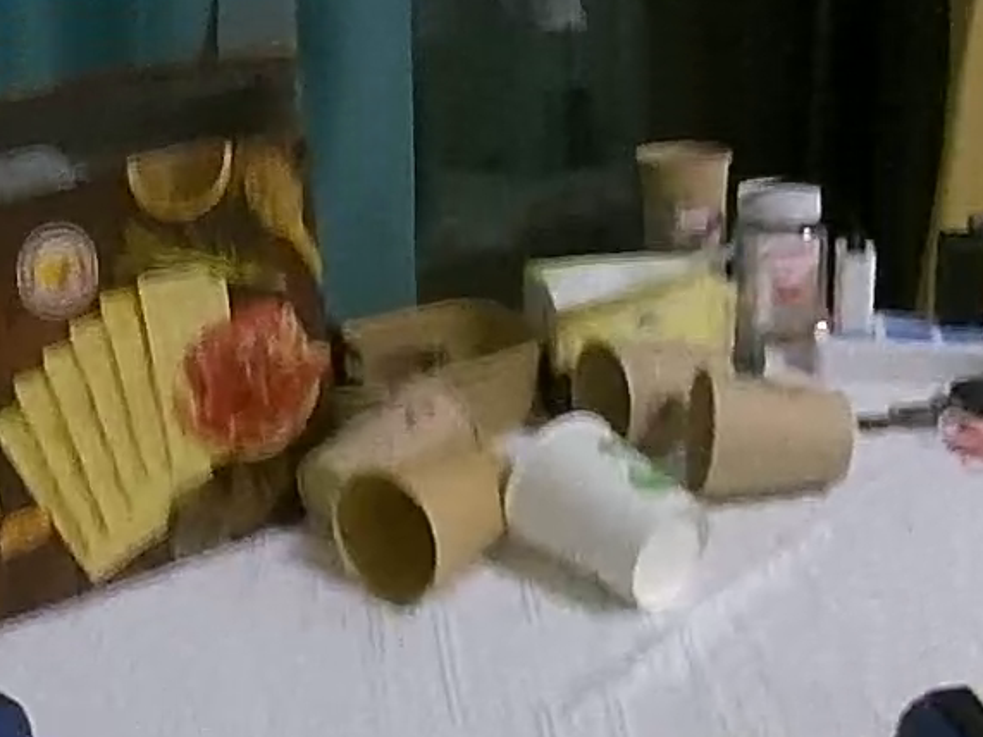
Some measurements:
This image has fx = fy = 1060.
- Along the camera axes (x forward, y left, z up), how far is the white cup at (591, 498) from the camera in each direction? Give signed values in cm.
= (48.5, -6.1, -4.8)
